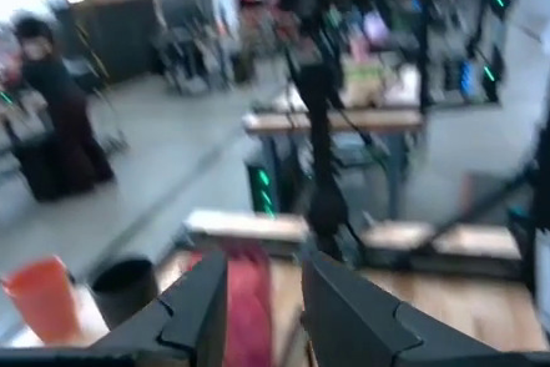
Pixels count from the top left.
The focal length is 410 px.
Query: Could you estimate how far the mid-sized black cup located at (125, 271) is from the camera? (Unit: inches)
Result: 19.6in, roughly.
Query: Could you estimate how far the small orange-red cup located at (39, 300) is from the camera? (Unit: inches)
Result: 20.5in, roughly.
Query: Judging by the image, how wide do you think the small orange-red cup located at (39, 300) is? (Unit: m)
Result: My estimate is 0.074m.
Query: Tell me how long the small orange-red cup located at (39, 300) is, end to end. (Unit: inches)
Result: 4.9in, roughly.
